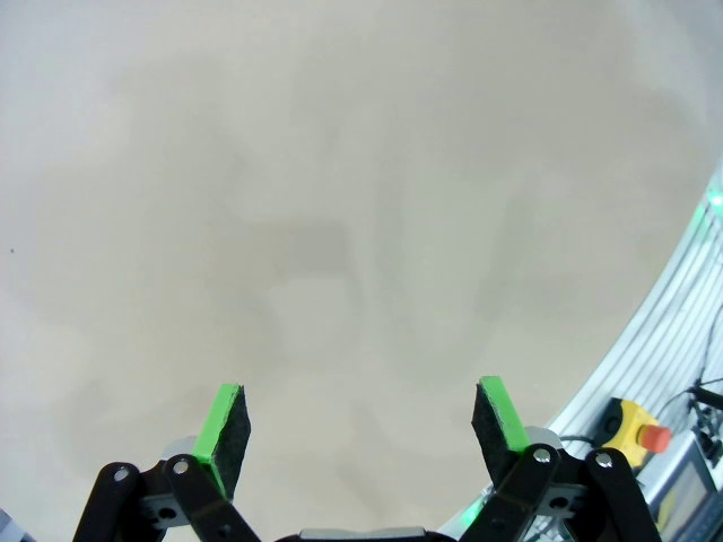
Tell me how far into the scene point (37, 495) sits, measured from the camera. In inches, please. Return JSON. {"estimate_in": 9.2}
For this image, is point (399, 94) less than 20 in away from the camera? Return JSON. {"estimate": true}
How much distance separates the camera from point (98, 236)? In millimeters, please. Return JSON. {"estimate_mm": 231}
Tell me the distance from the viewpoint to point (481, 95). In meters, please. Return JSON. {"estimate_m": 0.270}
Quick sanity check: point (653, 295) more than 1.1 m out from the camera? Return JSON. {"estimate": false}
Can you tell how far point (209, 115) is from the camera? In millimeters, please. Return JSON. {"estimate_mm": 237}
